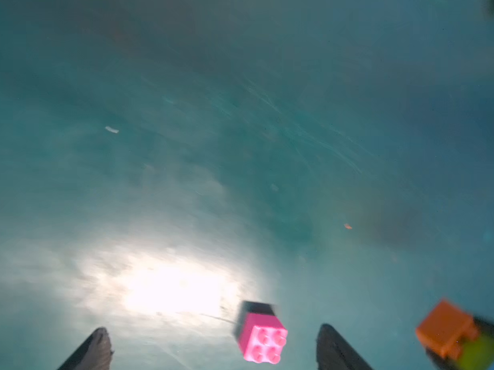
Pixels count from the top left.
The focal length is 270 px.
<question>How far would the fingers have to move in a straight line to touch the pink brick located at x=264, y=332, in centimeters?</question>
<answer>16.7</answer>
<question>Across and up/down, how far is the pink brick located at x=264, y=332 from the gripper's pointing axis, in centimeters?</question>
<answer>4.3 right and 13.7 down</answer>
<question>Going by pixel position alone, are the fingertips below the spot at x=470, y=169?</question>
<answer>yes</answer>
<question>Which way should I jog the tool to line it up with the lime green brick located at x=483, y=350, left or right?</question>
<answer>right</answer>
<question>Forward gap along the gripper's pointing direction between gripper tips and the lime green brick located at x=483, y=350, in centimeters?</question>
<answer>3.7</answer>
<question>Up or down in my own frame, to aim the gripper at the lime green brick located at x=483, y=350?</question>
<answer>down</answer>
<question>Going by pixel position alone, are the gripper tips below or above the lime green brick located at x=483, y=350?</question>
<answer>above</answer>
